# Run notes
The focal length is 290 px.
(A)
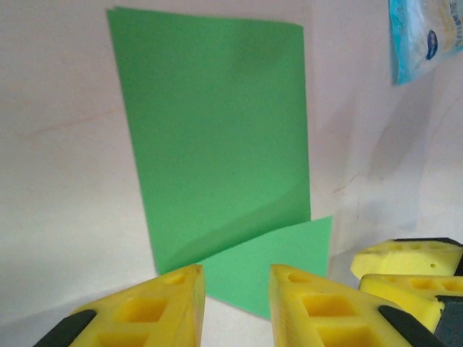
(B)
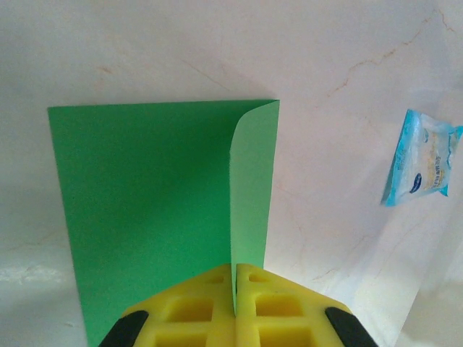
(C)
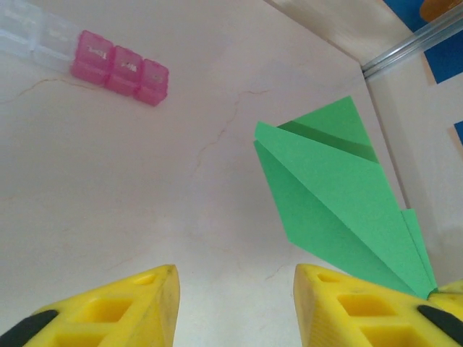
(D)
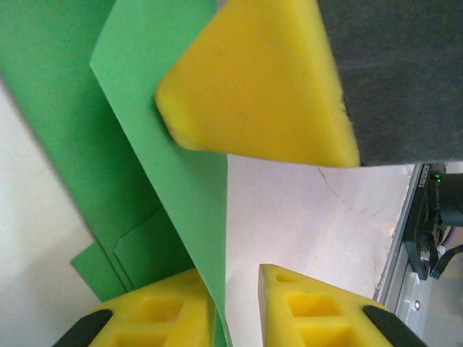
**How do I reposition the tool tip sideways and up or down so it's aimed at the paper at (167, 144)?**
left: 1.7cm and up: 4.9cm

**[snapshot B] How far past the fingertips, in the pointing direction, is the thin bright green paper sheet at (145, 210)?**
roughly 2.1cm

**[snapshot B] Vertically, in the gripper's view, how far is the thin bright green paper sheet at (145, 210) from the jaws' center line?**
up: 1.3cm

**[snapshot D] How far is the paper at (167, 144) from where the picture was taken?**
roughly 6.7cm

